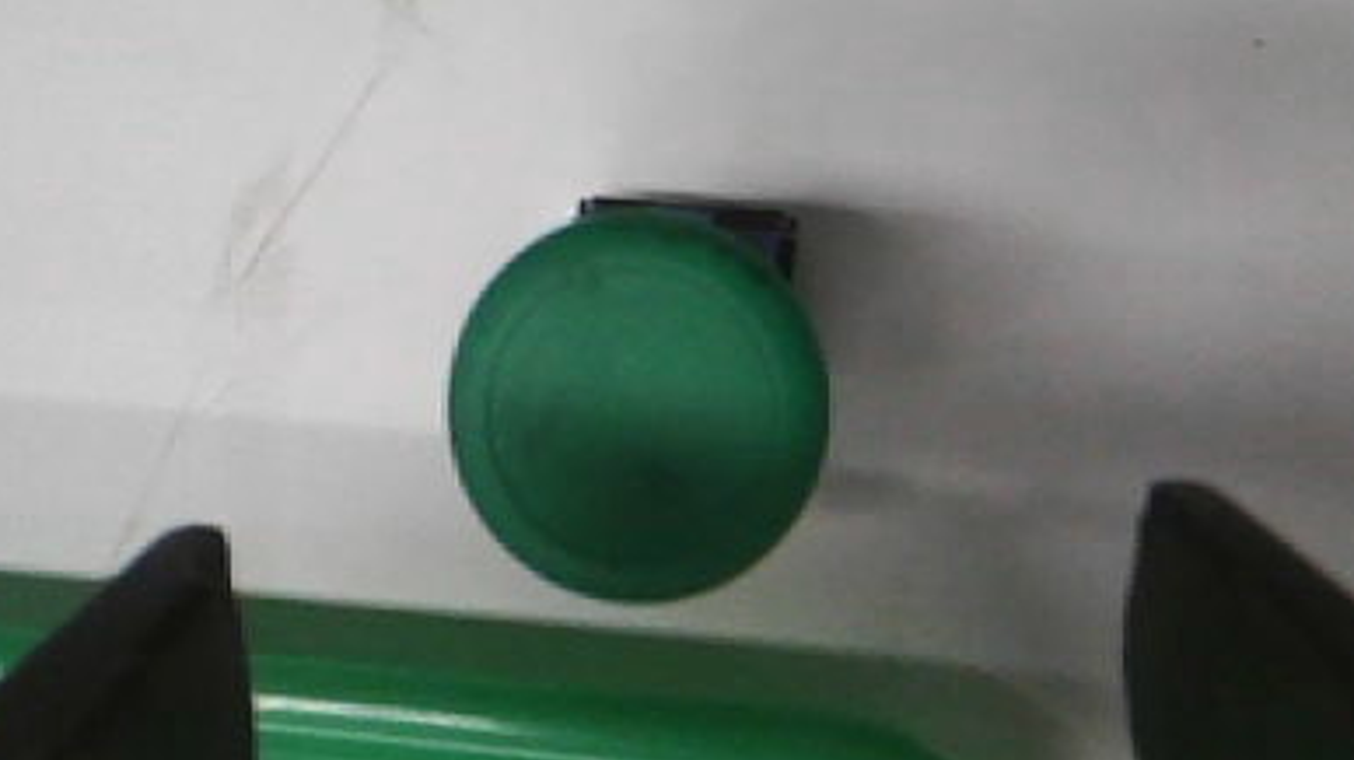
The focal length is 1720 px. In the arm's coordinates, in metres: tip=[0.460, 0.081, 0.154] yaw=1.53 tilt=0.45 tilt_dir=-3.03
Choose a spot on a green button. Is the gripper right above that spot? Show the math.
Green button: at (635, 401)
Going straight down, the gripper lands at: (748, 535)
Error right in the image ≈ -0.012 m
Error up in the image ≈ 0.014 m
Image right, in the arm's axes = (cos(yaw), sin(yaw)) = (cos(1.53), sin(1.53)) = (0.041, 0.999)
Image up, in the arm's axes = (-sin(yaw), cos(yaw)) = (-0.999, 0.041)
Move = error right · image right + error up · image up = -0.012 · (0.041, 0.999) + 0.014 · (-0.999, 0.041) = (-0.014, -0.011) m
Target = tip + move = (0.460, 0.081) + (-0.014, -0.011) = (0.446, 0.070) m
Distance to move = √((-0.014)² + (-0.011)²) = 0.018 m
Lined up (within 0.02 m)? 0.018 < 0.02, so yes
